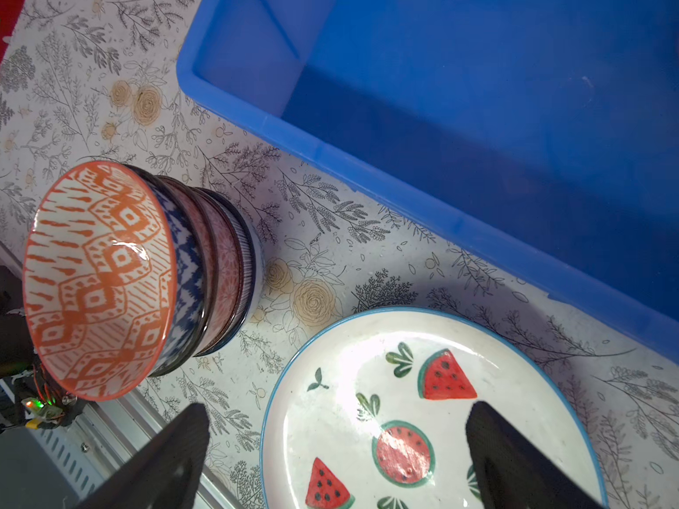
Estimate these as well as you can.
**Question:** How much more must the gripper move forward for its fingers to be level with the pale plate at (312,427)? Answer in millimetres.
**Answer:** That'd be 85 mm.

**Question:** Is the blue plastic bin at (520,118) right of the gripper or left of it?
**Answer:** Right, judging by the image.

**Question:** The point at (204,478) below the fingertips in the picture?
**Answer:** Yes.

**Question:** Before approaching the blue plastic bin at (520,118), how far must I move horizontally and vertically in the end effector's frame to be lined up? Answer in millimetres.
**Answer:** Shift 128 mm to the right and 73 mm up.

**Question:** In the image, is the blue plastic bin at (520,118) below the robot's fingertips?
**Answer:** No.

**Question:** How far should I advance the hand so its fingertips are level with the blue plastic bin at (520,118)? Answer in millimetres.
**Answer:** 159 mm along the approach axis.

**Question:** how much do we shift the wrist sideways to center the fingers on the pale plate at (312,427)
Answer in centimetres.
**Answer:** Looks like 1.8 cm to the left.

